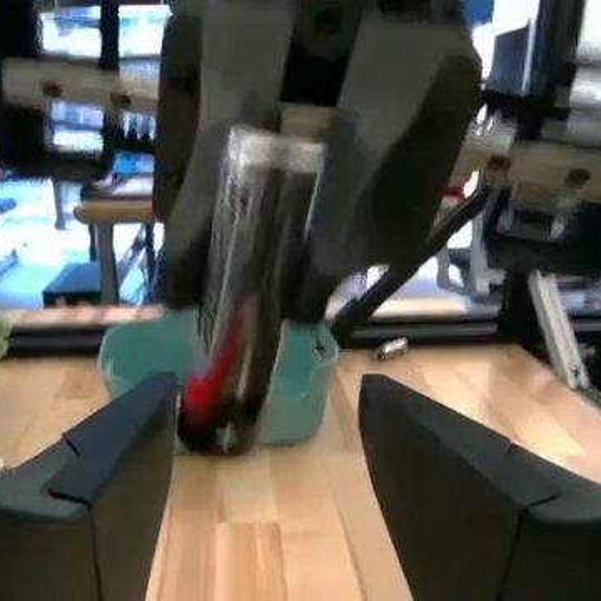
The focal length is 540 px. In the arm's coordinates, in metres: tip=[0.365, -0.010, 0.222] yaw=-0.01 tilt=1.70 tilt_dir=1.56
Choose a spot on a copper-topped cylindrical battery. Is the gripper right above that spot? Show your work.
Copper-topped cylindrical battery: pixel (272, 161)
Spot straight below the gripper: (274, 399)
Gap right in the picture ≈ -0.002 m
Gap up in the picture ≈ -0.034 m (measured parallel to the ground, though from here the point appears above the landing spot)
Picture right, in the arm's axes = (cos(yaw), sin(yaw)) = (cos(-0.01), sin(-0.01)) = (1.000, -0.010)
Picture up, in the arm's axes = (-sin(yaw), cos(yaw)) = (0.010, 1.000)
Move = gap right · picture right + gap up · picture up = -0.002 · (1.000, -0.010) + (-0.034) · (0.010, 1.000) = (-0.002, -0.034) m
Goal = tip + move = (0.365, -0.010) + (-0.002, -0.034) = (0.363, -0.044) m
Distance to move = √((-0.002)² + (-0.034)²) = 0.034 m
Lined up (within 0.02 m)? 0.034 ≥ 0.02, so no
